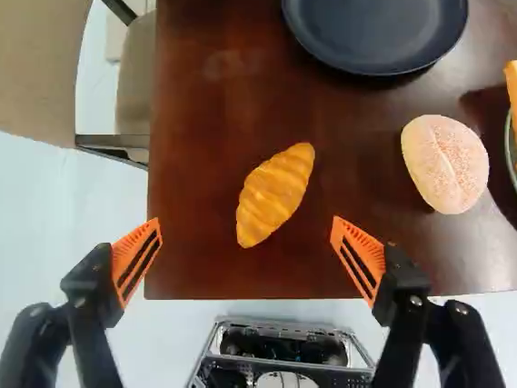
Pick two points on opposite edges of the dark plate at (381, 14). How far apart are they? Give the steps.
Physical size ≈ 25.4 cm
Opposite edges: (283, 14), (467, 14)
Size in pixels = 467 − 283 = 184 px
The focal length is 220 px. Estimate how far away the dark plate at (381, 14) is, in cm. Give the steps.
Depth = focal length × physical size / size in pixels = 220 × 25.4 / 184 = 30.4 cm
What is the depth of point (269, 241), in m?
0.272
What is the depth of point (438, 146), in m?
0.223
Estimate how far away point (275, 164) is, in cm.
25.1
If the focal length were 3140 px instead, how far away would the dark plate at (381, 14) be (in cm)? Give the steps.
Depth = focal length × physical size / size in pixels = 3140 × 25.4 / 184 = 433.5 cm
